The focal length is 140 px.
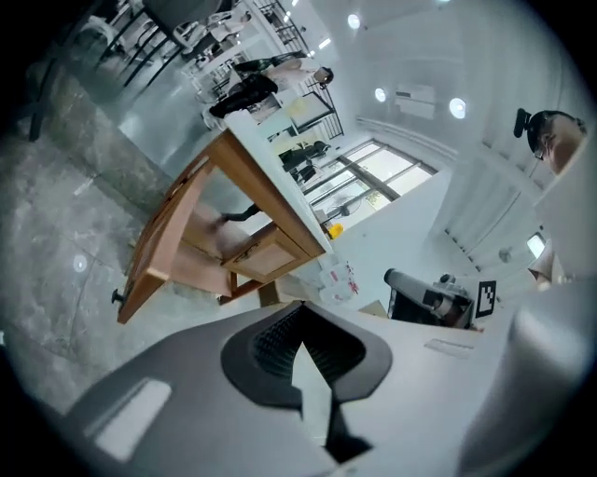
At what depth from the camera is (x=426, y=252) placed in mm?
2172

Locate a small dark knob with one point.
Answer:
(117,297)

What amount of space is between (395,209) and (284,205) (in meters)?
3.430

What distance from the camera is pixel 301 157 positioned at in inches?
63.89

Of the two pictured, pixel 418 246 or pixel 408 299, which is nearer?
pixel 408 299

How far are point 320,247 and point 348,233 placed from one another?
2.813 metres

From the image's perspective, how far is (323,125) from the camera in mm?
4768

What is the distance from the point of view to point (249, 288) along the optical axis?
736 millimetres

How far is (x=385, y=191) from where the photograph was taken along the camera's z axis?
3.517 meters

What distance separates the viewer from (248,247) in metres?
0.475

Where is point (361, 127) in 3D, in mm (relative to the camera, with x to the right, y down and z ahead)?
(2752, -4880, 5083)

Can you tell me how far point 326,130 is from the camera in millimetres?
5024

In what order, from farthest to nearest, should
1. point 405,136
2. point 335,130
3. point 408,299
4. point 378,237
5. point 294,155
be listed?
point 335,130
point 405,136
point 378,237
point 294,155
point 408,299

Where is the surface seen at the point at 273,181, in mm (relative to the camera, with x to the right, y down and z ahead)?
(-58, -124, 301)

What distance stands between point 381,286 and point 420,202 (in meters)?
2.140

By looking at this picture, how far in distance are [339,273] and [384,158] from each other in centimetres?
452.0

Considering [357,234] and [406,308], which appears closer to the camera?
[406,308]

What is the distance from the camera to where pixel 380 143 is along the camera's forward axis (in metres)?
4.632
